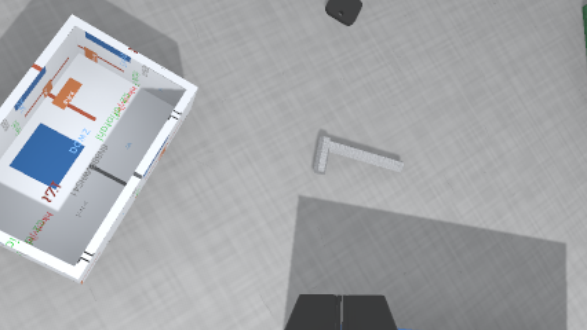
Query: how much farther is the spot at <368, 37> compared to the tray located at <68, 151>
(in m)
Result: 0.078 meters.
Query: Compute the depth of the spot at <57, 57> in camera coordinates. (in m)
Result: 0.327 meters.
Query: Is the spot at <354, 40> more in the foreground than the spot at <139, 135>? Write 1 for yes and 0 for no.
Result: 0
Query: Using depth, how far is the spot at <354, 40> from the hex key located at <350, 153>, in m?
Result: 0.086 meters.
